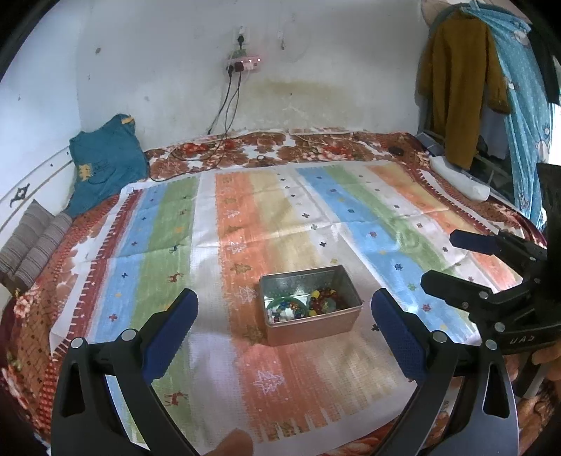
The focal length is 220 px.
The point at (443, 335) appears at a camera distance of 0.060 m.
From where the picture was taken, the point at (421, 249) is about 0.467 m away.
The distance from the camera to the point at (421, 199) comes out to 0.692 m.
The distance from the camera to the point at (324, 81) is 0.918 m.
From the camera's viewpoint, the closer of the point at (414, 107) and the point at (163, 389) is the point at (163, 389).
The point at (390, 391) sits 0.212 m from the camera.
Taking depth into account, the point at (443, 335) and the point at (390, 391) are 0.252 m apart.
